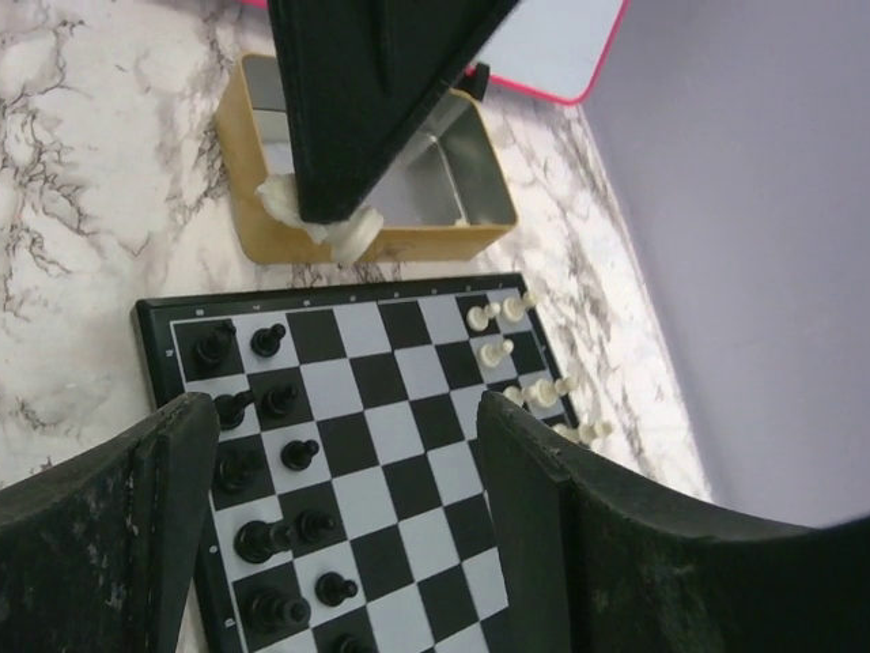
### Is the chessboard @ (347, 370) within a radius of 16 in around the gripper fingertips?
Yes.

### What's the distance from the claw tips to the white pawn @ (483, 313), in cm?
27.1 cm.

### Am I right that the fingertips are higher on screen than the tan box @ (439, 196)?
No.

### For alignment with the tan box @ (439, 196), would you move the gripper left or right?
Right.

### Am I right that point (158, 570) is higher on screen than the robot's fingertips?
No.

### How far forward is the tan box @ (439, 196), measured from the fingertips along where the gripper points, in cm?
29.2 cm.

